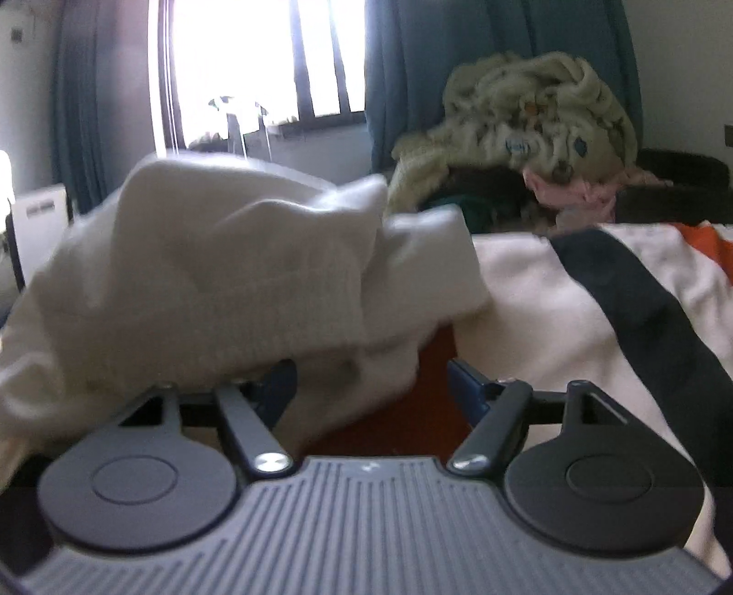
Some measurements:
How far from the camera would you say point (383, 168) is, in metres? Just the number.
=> 1.28
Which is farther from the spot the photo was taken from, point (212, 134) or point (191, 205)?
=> point (212, 134)
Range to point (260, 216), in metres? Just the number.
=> 0.13
